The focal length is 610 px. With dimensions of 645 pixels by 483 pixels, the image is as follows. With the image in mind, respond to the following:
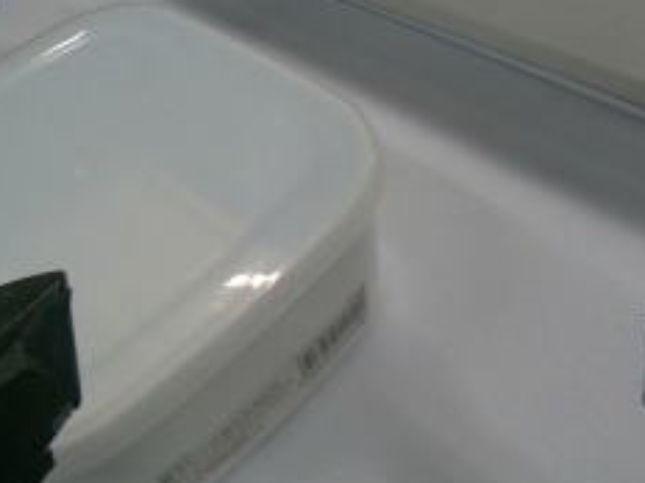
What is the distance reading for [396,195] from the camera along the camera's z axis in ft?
0.695

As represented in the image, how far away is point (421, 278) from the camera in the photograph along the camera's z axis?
189 mm

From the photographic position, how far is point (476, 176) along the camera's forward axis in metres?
0.212

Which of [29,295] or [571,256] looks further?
[571,256]

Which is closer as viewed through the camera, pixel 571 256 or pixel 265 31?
pixel 571 256

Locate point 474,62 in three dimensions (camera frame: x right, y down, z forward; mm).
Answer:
(61, -73, 248)

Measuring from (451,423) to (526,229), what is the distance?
70mm

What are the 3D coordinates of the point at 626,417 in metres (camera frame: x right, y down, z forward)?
(0.078, 0.045, 0.155)

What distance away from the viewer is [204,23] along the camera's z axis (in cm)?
29.4

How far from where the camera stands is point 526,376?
16.6 cm

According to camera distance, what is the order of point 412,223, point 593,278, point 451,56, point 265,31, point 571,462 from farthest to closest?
point 265,31 → point 451,56 → point 412,223 → point 593,278 → point 571,462

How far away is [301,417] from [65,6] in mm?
270

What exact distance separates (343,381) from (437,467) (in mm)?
35

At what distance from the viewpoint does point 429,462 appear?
0.155 metres

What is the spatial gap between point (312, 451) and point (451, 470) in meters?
0.037

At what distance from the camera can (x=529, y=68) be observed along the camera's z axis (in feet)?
0.770

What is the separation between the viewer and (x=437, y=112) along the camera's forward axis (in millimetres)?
233
